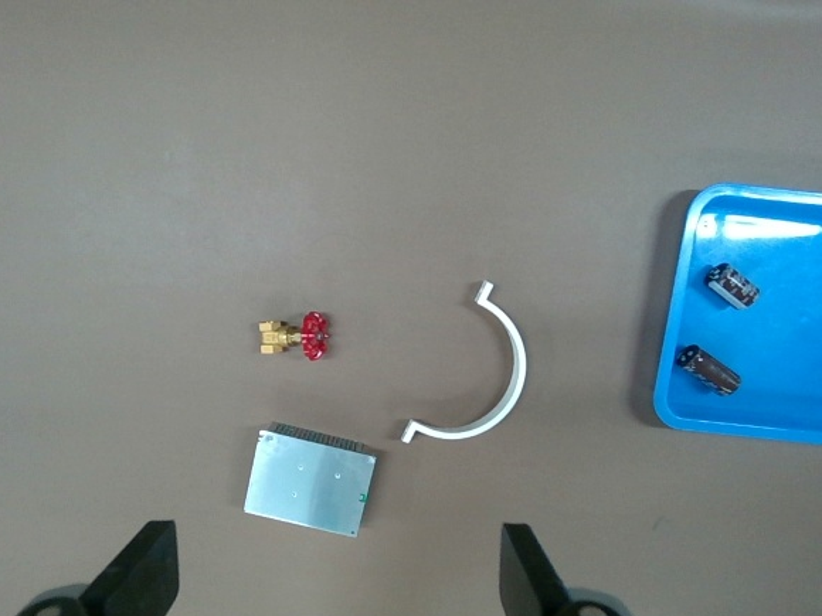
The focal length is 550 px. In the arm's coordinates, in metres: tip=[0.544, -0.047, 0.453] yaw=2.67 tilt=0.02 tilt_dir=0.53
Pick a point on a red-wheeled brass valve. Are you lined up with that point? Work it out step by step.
Red-wheeled brass valve: pixel (281, 336)
Going straight down, the gripper lands at: (369, 357)
Offset right in the image: about -0.095 m
Offset up in the image: about 0.027 m
Image right, in the arm's axes = (cos(yaw), sin(yaw)) = (cos(2.67), sin(2.67)) = (-0.891, 0.454)
Image up, in the arm's axes = (-sin(yaw), cos(yaw)) = (-0.454, -0.891)
Move = offset right * image right + offset up * image up = -0.095 * (-0.891, 0.454) + 0.027 * (-0.454, -0.891) = (0.072, -0.067) m
New position = tip + move = (0.544, -0.047) + (0.072, -0.067) = (0.616, -0.114) m
Distance to move = sqrt(0.072^2 + (-0.067)^2) = 0.098 m
Lined up (within 0.02 m)? 0.098 >= 0.02, so no
